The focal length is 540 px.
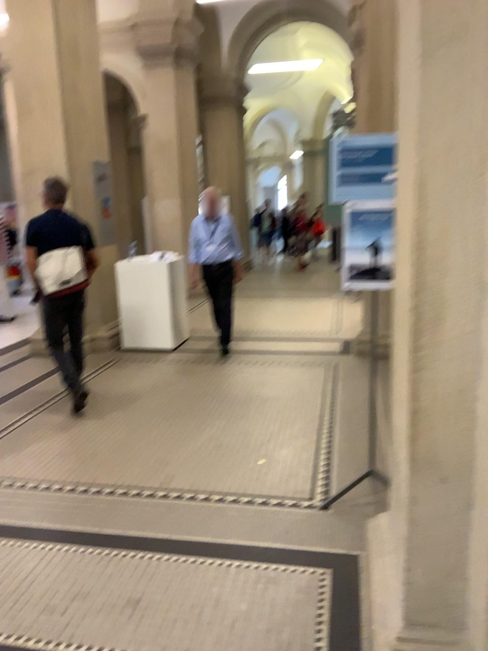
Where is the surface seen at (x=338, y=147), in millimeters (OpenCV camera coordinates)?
(438, -828, 2557)

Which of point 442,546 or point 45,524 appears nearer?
point 442,546

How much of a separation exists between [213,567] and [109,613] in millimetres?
457

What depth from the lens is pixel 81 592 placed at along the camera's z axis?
7.19 ft

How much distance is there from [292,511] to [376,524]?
0.65 m

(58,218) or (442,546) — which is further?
(58,218)

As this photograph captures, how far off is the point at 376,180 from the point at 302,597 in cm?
183

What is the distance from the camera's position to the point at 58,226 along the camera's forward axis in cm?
411

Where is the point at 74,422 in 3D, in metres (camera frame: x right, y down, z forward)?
(-1.26, 0.72, 3.99)

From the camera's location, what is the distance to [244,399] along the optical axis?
14.4 ft

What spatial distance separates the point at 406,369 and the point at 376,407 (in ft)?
8.35

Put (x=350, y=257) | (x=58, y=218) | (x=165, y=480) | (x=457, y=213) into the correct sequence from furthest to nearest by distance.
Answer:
(x=58, y=218), (x=165, y=480), (x=350, y=257), (x=457, y=213)

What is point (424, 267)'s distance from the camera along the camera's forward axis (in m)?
1.40

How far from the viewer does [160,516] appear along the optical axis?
2701 millimetres

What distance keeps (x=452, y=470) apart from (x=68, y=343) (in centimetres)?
339

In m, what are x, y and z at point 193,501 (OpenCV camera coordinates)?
(-0.27, 0.93, 2.84)

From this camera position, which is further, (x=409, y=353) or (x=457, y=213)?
(x=409, y=353)

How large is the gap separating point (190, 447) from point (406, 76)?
2668 mm

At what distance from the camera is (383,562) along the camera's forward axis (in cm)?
185

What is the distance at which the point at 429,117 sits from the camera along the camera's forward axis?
1322mm

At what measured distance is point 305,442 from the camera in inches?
139

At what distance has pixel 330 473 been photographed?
3.08 m

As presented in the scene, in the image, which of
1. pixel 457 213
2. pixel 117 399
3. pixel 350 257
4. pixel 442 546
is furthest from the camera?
pixel 117 399
